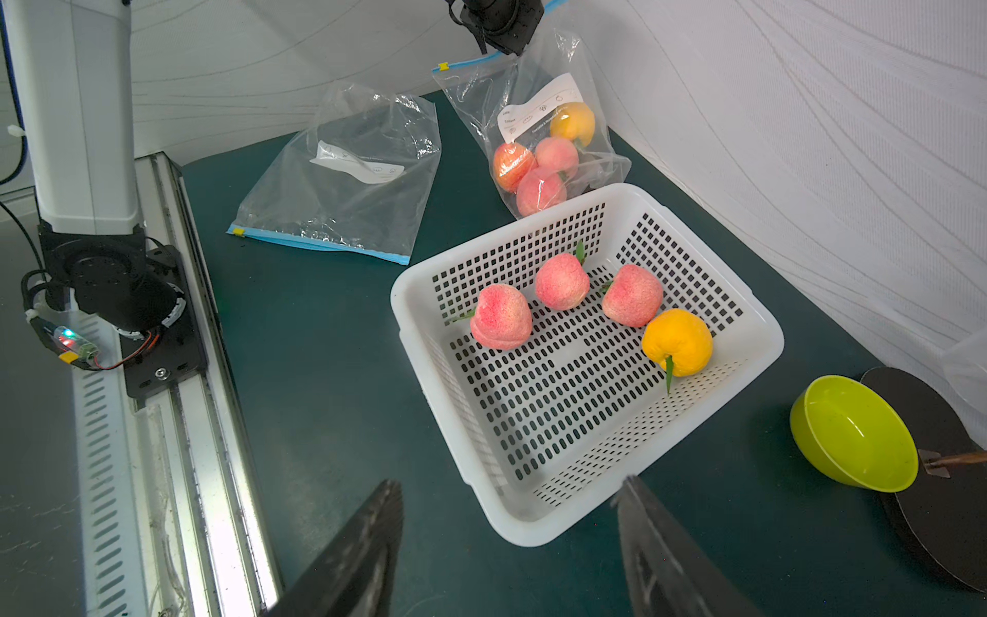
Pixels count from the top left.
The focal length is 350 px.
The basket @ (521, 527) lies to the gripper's right.
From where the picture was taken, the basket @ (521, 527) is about 26.1 cm away.
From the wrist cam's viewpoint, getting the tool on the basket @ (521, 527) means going down.
